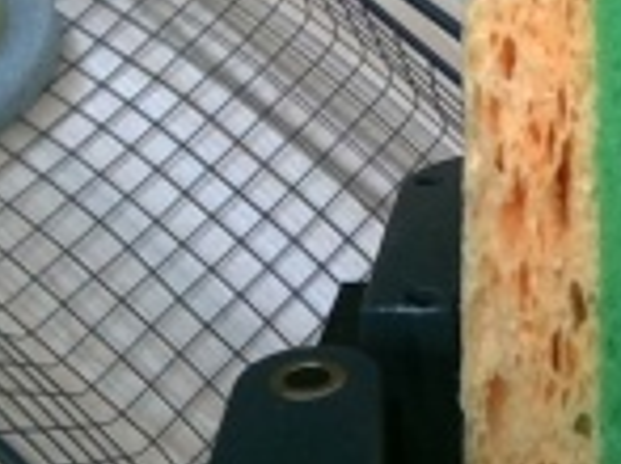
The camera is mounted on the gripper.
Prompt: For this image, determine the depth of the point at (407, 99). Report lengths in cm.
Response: Roughly 33.4 centimeters from the viewpoint.

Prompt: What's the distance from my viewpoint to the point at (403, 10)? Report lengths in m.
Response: It's roughly 0.347 meters from the lens.

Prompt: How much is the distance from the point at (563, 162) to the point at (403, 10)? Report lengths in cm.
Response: Around 29.4 centimeters.

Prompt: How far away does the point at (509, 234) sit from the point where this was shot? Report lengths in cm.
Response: That's 6.5 centimeters.

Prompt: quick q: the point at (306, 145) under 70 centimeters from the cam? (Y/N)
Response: Y.

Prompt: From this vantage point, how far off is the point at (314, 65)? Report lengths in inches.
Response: Depth: 13.3 inches.

